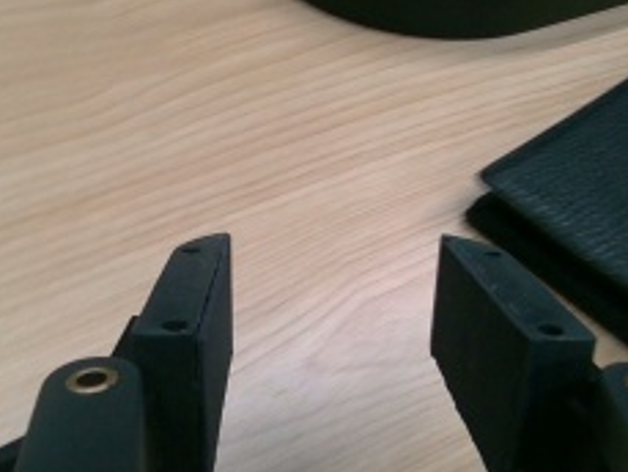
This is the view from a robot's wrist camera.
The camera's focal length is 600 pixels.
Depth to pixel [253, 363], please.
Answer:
~14.0cm
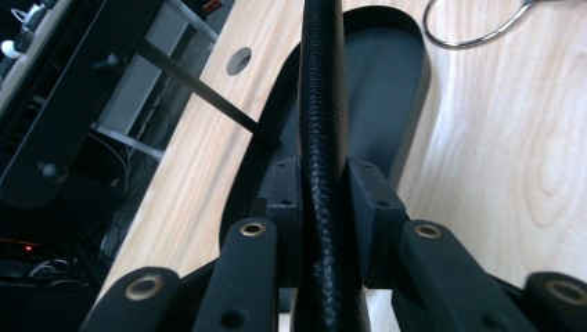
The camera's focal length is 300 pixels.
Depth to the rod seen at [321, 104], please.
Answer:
~11.5cm
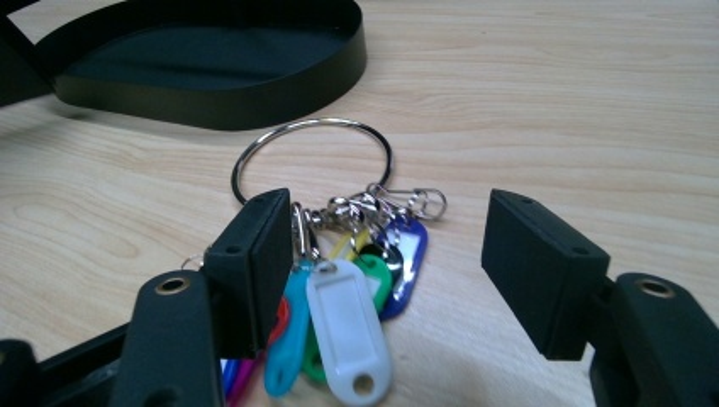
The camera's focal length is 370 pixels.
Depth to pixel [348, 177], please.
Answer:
~19.3cm
